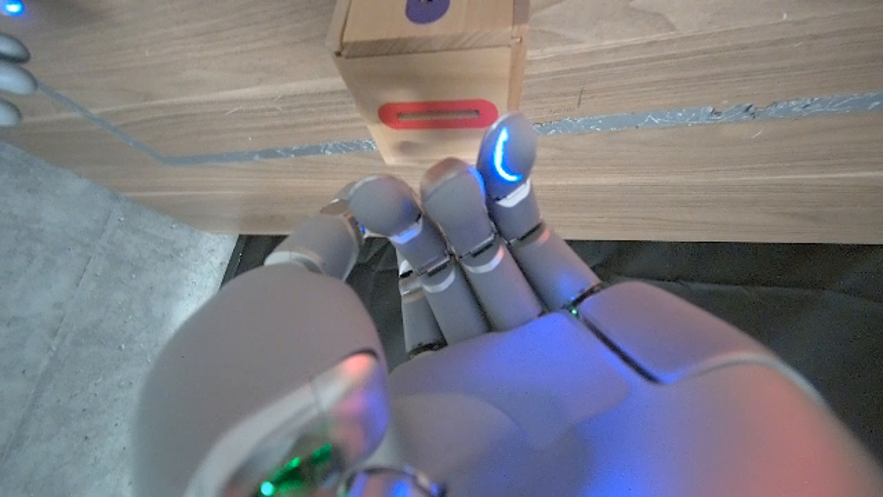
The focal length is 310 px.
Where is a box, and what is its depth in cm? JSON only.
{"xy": [428, 53], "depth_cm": 13.9}
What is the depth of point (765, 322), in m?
0.43
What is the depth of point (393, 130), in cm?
18.8
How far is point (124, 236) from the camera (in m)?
0.55
